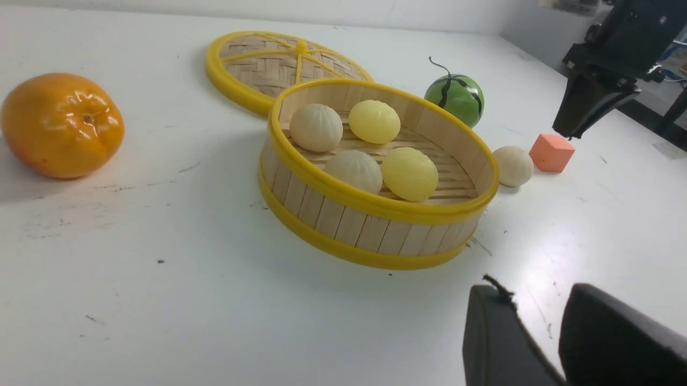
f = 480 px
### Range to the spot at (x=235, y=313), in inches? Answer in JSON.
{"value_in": 12.9}

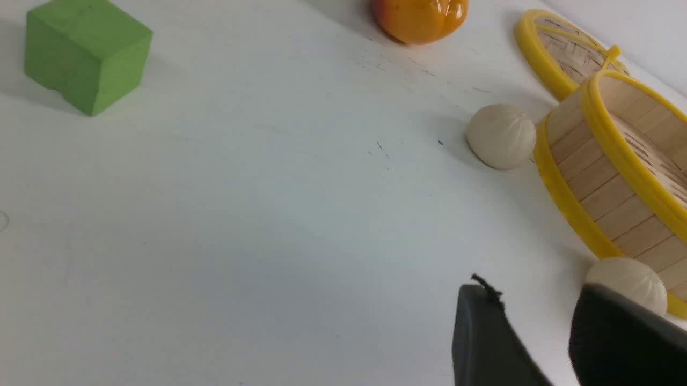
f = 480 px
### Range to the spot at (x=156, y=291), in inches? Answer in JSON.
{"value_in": 7.2}

